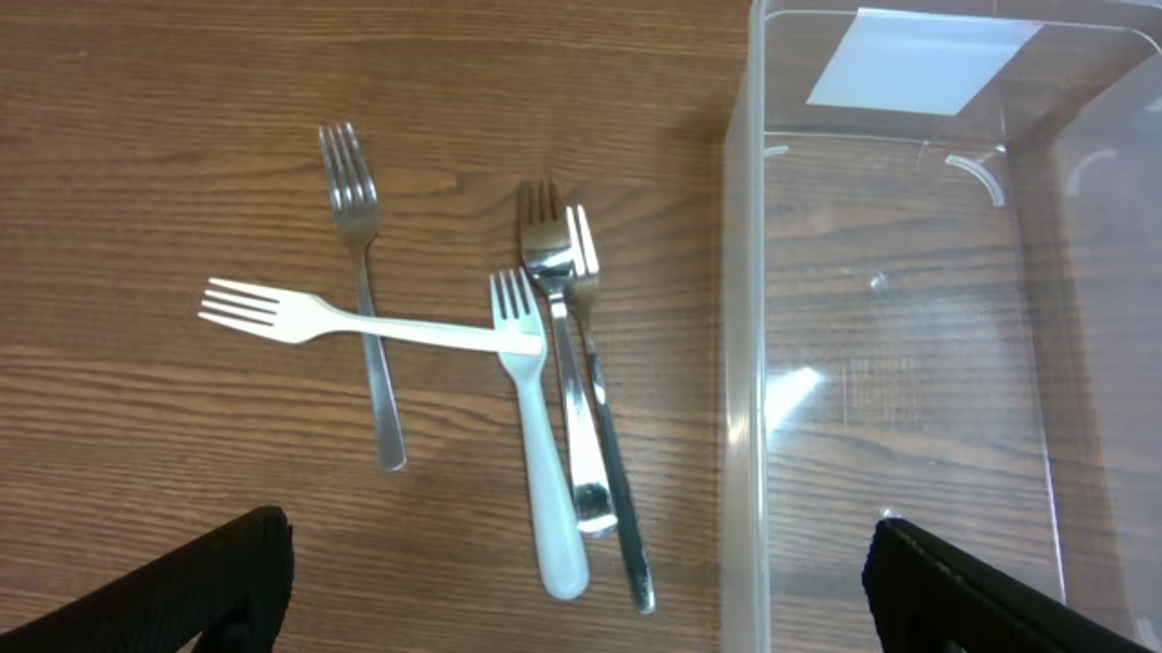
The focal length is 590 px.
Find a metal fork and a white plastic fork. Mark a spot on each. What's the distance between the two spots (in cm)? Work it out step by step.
Metal fork: pixel (547, 247), depth ≈ 30.8 cm
White plastic fork: pixel (287, 316), depth ≈ 30.5 cm
Difference in the image plane ≈ 14.0 cm
Depth difference = 30.8 − 30.5 = 0.3 cm
Distance = √(difference in the image plane² + depth difference²) = √(14.0² + 0.3²) = 14.0 cm
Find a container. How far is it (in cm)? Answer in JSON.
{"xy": [941, 196], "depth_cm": 32.6}
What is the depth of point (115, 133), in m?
0.336
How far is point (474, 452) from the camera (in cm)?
29.3
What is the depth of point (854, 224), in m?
0.322
